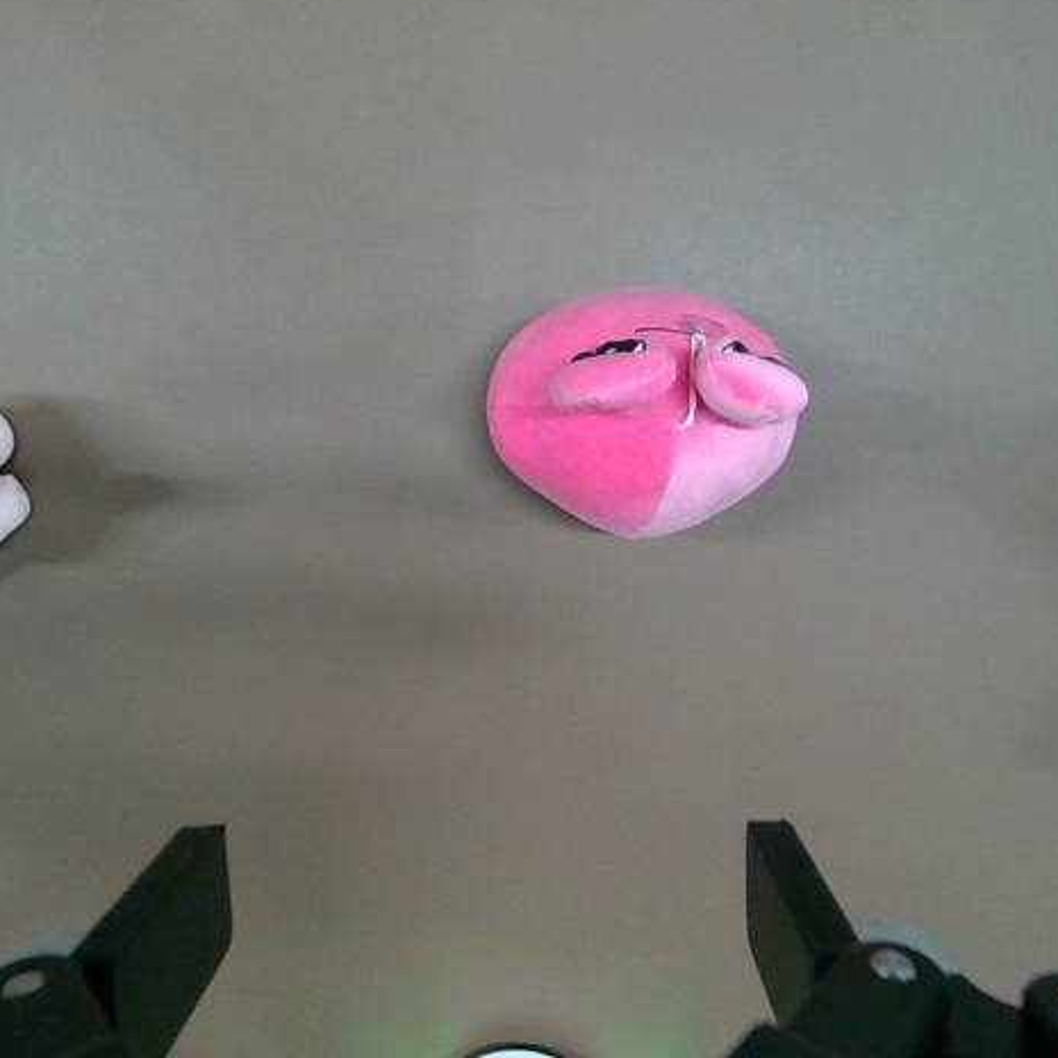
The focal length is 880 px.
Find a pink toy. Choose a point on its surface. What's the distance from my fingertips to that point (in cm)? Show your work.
Where the fingertips would meet: pixel (488, 836), depth: about 16.4 cm
Pink toy: pixel (645, 410), depth: about 46.2 cm
Forward = object depth - fingertip depth = 46.2 - 16.4 = 29.8 cm
Right of the fingertips: about 6.2 cm
Down from the fingertips: about -11.5 cm
Straight-line distance = sqrt(forward^2 + right^2 + down^2) = sqrt(29.8^2 + 6.2^2 + (-11.5)^2) = 32.5 cm
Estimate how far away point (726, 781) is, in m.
0.662
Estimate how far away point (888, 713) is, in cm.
64.8
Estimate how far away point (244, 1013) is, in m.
0.716
